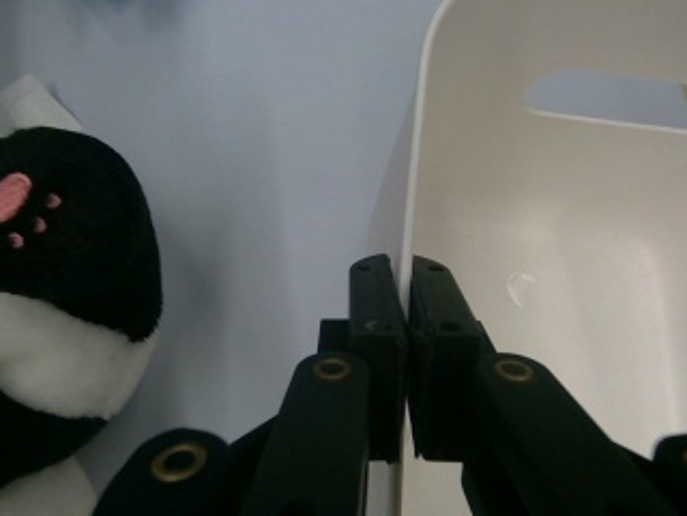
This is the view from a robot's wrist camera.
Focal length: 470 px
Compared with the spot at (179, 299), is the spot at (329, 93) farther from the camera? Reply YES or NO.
YES.
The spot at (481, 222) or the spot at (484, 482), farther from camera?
The spot at (481, 222).
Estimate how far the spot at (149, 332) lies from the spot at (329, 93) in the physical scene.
167 mm.
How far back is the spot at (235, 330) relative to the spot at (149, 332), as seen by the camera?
60 mm.
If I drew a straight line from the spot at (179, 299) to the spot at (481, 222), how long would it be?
160 mm.
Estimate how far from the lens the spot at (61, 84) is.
254 mm.
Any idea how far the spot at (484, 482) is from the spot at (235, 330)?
179 mm.
